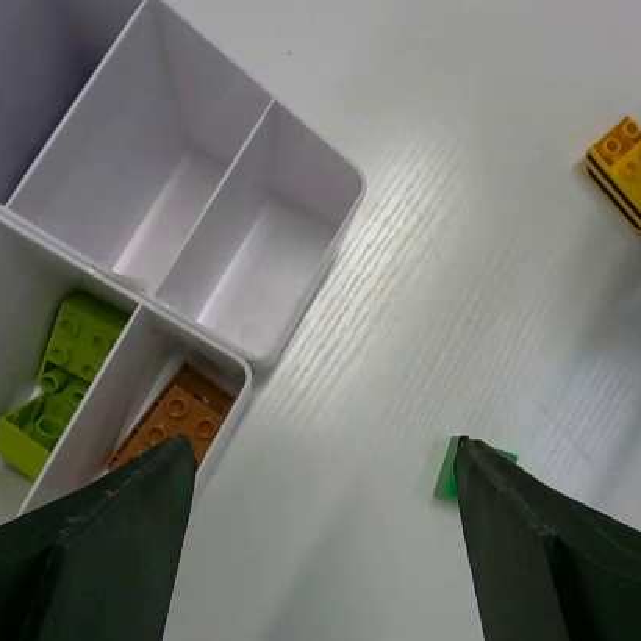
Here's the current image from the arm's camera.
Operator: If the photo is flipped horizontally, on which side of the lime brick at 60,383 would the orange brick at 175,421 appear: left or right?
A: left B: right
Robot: A
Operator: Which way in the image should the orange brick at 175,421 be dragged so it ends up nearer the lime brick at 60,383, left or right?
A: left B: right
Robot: A
